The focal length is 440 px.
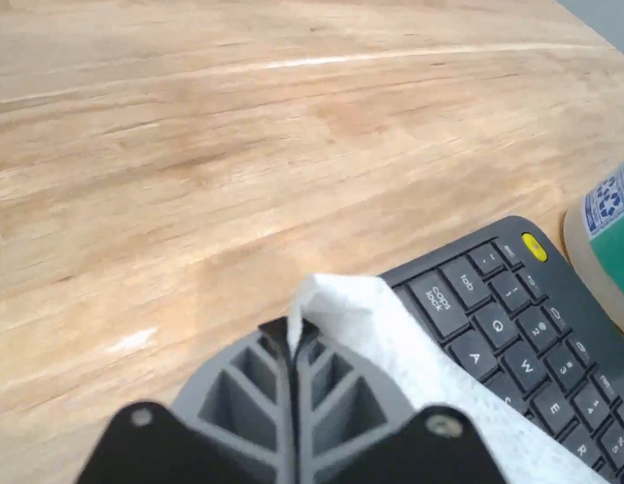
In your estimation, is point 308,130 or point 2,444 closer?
point 2,444

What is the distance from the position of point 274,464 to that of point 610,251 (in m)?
0.22

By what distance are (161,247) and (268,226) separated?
1.74 inches

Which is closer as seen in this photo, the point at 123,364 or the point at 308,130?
the point at 123,364

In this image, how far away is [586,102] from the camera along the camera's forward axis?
40.4 cm

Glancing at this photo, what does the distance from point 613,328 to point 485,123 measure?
0.16 m

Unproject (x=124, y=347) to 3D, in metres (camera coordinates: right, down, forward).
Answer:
(-0.057, 0.033, 0.129)

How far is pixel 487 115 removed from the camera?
302mm

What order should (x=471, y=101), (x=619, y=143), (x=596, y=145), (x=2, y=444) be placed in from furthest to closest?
1. (x=619, y=143)
2. (x=596, y=145)
3. (x=471, y=101)
4. (x=2, y=444)

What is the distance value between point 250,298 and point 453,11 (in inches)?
15.60

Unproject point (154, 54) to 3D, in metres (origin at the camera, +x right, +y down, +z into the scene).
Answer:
(-0.081, -0.097, 0.210)

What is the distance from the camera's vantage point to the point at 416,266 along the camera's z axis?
0.561 ft

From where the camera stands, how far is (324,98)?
9.46 inches

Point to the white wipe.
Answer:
(436, 373)

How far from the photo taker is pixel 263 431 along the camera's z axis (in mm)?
77

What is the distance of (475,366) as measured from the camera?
0.498 feet

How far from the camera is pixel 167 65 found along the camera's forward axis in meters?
0.21

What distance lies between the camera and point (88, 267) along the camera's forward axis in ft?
0.45
